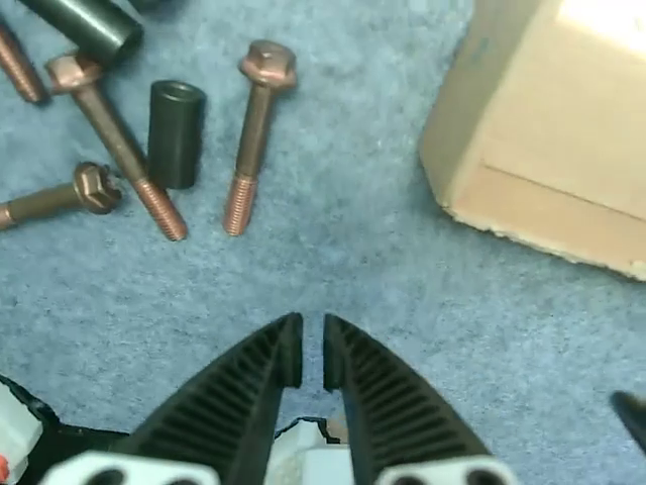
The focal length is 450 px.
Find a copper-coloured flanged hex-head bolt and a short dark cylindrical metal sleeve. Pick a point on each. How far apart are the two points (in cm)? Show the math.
Copper-coloured flanged hex-head bolt: pixel (267, 65), depth ~ 14.4 cm
Short dark cylindrical metal sleeve: pixel (178, 103), depth ~ 15.0 cm
Gap across the image ~ 3.2 cm
Depth gap = 15.0 - 14.4 = 0.6 cm
Total distance = sqrt(gap across the image**2 + depth gap**2) = sqrt(3.2**2 + 0.6**2) = 3.3 cm
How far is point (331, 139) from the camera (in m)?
0.170
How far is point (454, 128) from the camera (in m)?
0.132
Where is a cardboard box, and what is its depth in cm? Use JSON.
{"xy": [532, 147], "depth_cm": 16.8}
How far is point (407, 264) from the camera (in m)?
0.198
